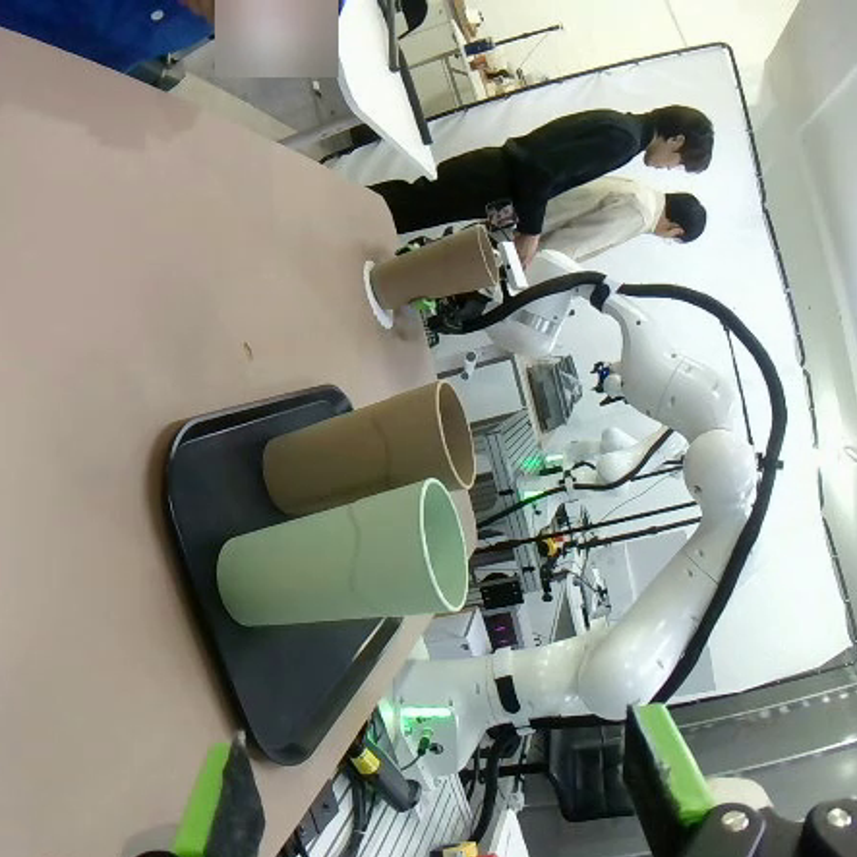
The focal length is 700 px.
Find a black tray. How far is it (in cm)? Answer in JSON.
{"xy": [289, 676], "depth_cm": 52.3}
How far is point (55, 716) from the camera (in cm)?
29.4
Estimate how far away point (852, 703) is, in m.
3.82
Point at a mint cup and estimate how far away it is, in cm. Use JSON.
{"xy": [374, 556], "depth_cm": 40.6}
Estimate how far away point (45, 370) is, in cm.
34.1
